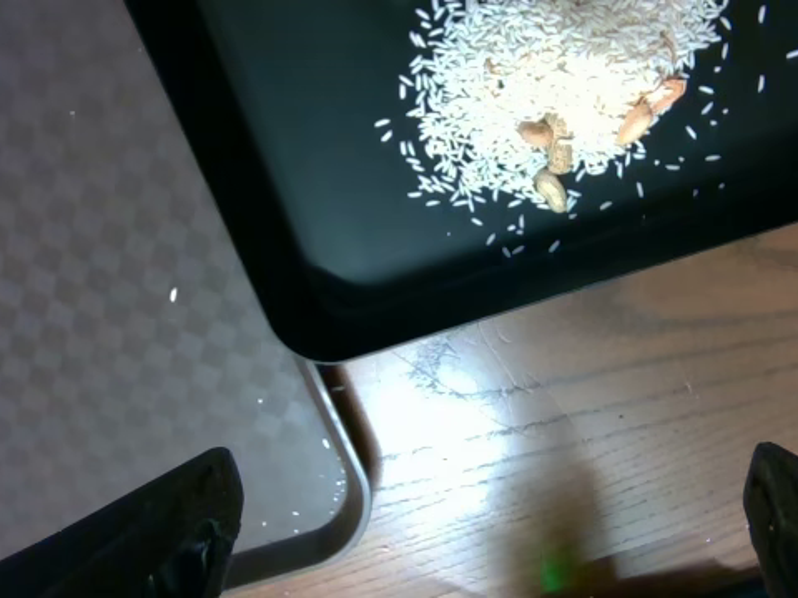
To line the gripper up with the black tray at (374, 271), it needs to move 5.2 centimeters to the left.
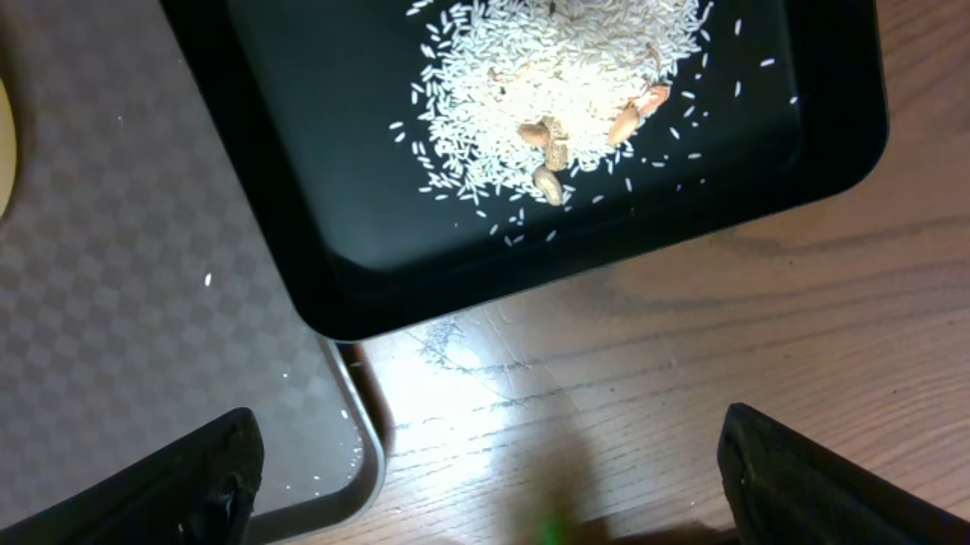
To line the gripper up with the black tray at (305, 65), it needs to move 8.5 centimeters to the left.
